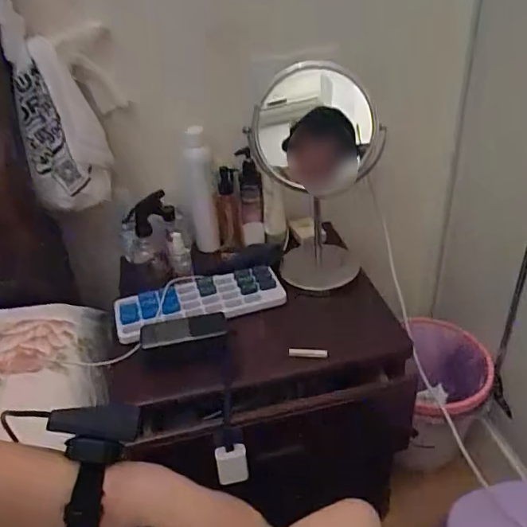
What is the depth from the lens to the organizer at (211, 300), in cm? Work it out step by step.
Edges: (115, 324), (280, 282)
Actual size across the view: about 29.1 cm
Size in pixels = sqrt((280 - 115)^2 + (324 - 282)^2) = 170 px
Focal length: about 510 px
Depth = focal length * actual size / size in pixels = 510 * 29.1 / 170 = 87.3 cm
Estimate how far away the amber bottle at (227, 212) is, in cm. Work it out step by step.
Edges: (223, 166), (231, 247)
Actual size across the view: about 15.2 cm
Size in pixels = sqrt((231 - 223)^2 + (247 - 166)^2) = 81 px
Depth = focal length * actual size / size in pixels = 510 * 15.2 / 81 = 95.7 cm
